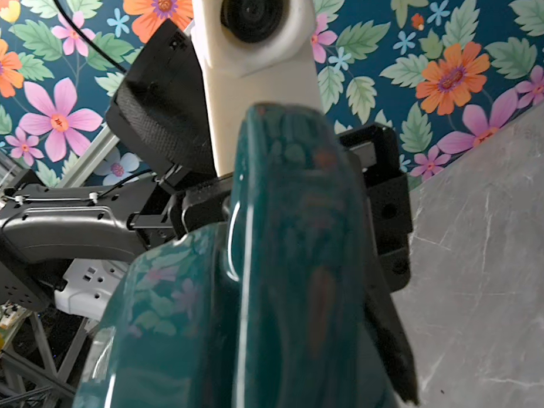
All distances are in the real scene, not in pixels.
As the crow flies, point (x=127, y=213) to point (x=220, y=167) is 15.2 cm.
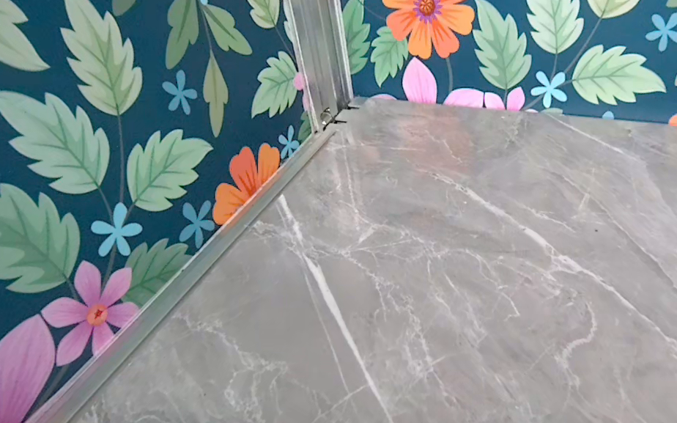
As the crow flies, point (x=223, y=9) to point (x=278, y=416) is 31.3 cm.
